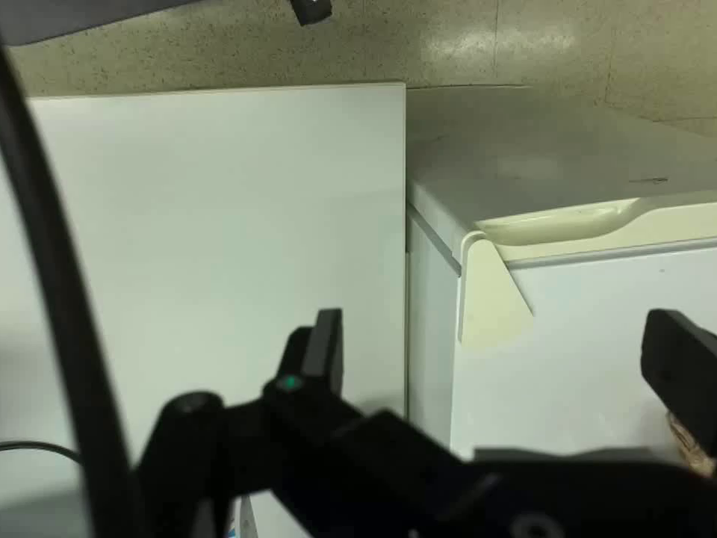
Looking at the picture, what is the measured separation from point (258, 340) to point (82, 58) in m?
1.003

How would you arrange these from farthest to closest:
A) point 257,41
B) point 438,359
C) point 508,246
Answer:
point 257,41 > point 438,359 > point 508,246

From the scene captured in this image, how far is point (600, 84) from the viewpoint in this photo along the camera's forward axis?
1.536 metres

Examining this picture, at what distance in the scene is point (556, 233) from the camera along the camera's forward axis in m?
0.580

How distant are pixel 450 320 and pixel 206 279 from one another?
0.905 feet

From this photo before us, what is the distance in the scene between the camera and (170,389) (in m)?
0.676

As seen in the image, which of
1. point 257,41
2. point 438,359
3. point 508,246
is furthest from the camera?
point 257,41

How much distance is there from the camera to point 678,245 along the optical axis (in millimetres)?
578

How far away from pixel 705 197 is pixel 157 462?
2.142ft

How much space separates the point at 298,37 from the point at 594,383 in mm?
1100

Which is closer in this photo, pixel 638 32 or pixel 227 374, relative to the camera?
pixel 227 374

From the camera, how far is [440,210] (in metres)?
0.594

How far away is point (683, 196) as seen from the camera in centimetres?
58.7

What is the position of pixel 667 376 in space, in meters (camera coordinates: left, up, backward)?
(-0.083, -0.029, -0.143)

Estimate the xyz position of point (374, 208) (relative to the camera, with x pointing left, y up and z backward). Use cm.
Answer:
(-1.9, 6.8, -62.0)

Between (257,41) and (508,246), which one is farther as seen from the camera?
(257,41)

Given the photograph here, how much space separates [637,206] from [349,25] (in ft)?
3.282

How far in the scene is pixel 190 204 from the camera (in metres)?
0.590

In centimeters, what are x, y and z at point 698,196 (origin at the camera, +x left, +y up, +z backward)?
(-37.7, 8.0, -58.6)

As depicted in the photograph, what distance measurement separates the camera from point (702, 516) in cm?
7.2

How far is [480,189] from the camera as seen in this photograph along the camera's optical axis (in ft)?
2.130

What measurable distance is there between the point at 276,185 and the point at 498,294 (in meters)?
0.260
